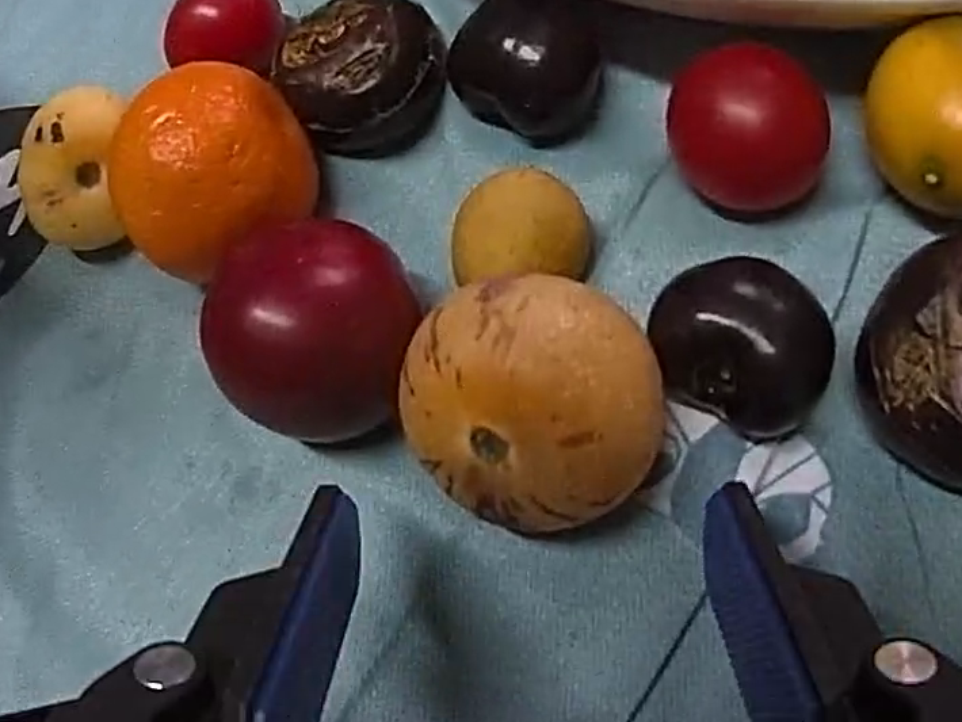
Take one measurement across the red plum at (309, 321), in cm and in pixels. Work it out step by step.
Real span ≈ 3.8 cm
Endpoints: (279, 434), (337, 220)
Span in pixels = √((337 - 279)² + (434 - 220)²) = 222 px
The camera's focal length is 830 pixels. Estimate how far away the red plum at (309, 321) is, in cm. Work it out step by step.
Distance from the camera = focal length · real span / span in pixels = 830 · 3.8 / 222 = 14.2 cm
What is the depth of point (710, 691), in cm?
12.2
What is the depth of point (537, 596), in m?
0.13
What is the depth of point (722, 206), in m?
0.15
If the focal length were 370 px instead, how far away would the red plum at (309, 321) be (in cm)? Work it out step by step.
Distance from the camera = focal length · real span / span in pixels = 370 · 3.8 / 222 = 6.3 cm
